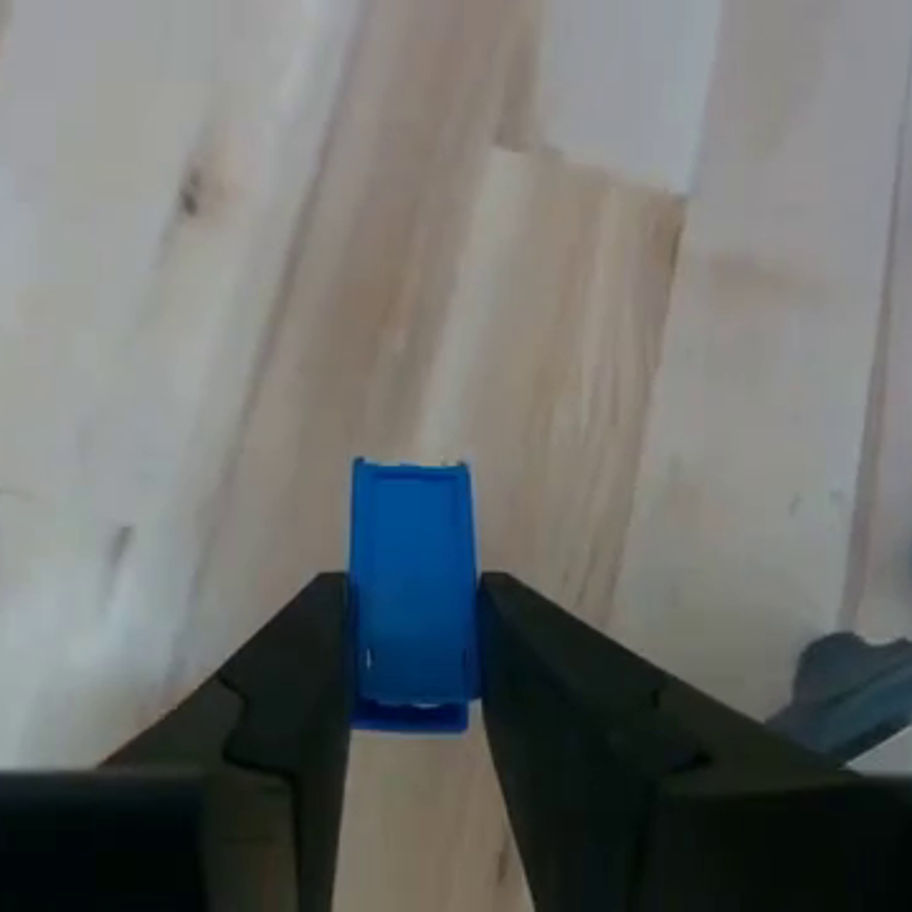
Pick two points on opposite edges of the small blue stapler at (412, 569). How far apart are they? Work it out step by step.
True span ≈ 3.6 cm
Edge pixels: (412, 464), (412, 730)
Span in pixels = 730 - 464 = 266 px
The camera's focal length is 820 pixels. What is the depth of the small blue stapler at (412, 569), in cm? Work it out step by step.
Depth = focal length · true span / span in pixels = 820 · 3.6 / 266 = 11.1 cm
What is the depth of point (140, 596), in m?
0.154
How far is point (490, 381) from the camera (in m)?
0.165
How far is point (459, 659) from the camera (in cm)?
10.3
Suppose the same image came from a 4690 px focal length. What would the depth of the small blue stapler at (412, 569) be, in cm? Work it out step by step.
Depth = focal length · true span / span in pixels = 4690 · 3.6 / 266 = 63.5 cm
